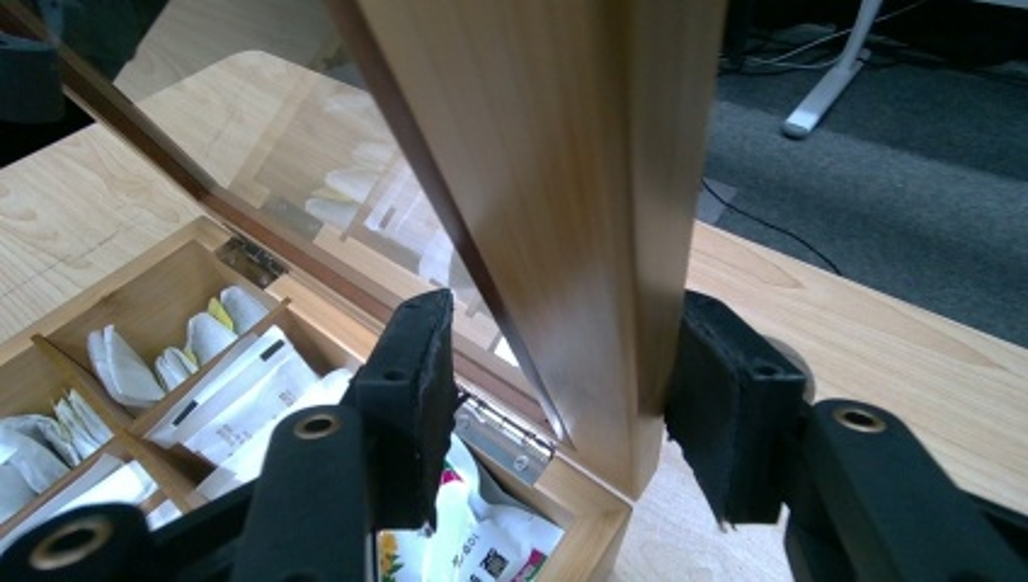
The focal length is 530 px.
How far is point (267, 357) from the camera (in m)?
0.202
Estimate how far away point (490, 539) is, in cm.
16.1
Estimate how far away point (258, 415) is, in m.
0.199
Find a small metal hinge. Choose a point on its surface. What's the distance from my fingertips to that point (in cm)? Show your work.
Where the fingertips would meet: at (554, 321), depth ≈ 11.2 cm
Small metal hinge: at (512, 444), depth ≈ 16.7 cm
Forward = object depth - fingertip depth = 16.7 - 11.2 = 5.5 cm
Right of the fingertips ≈ -0.9 cm
Down from the fingertips ≈ 4.2 cm
Distance = √(forward² + right² + down²) = √(5.5² + (-0.9)² + 4.2²) = 7.0 cm
